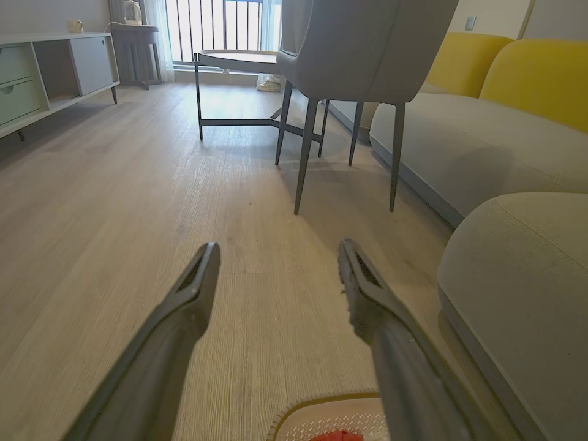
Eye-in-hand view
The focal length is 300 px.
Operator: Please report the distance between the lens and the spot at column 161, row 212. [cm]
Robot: I'd estimate 111.0 centimeters.
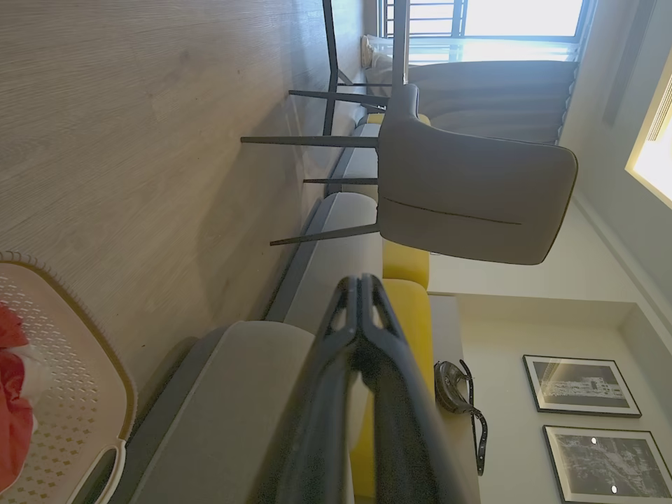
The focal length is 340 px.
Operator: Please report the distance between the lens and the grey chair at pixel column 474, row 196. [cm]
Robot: I'd estimate 95.0 centimeters.
